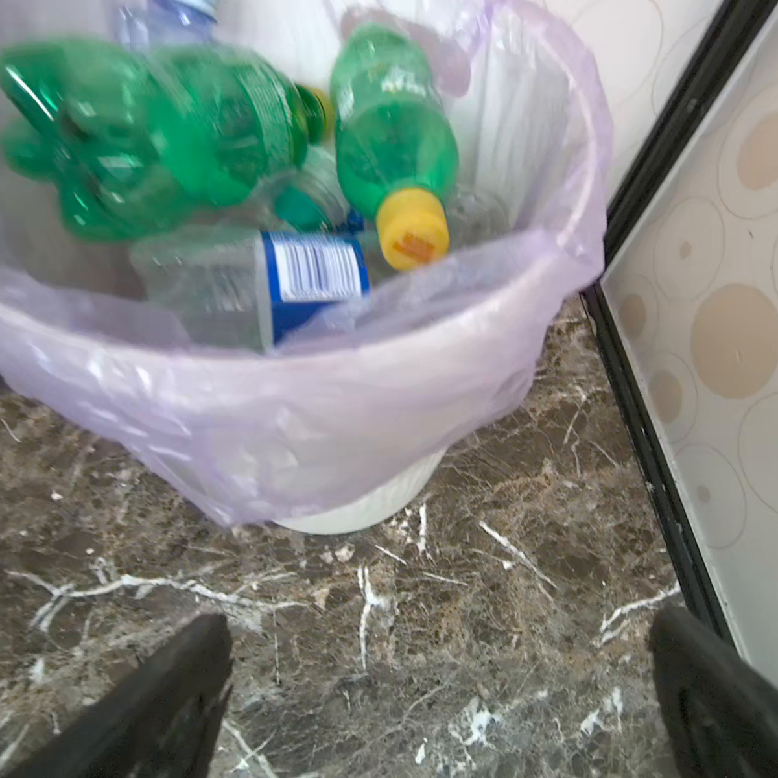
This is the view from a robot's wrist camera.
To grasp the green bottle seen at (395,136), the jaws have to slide left.
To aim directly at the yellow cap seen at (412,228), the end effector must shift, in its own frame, up.
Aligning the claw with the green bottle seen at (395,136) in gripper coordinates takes 2 cm to the left and 9 cm up.
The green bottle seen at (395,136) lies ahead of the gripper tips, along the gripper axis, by 17 cm.
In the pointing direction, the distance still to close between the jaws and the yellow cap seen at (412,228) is 13 cm.
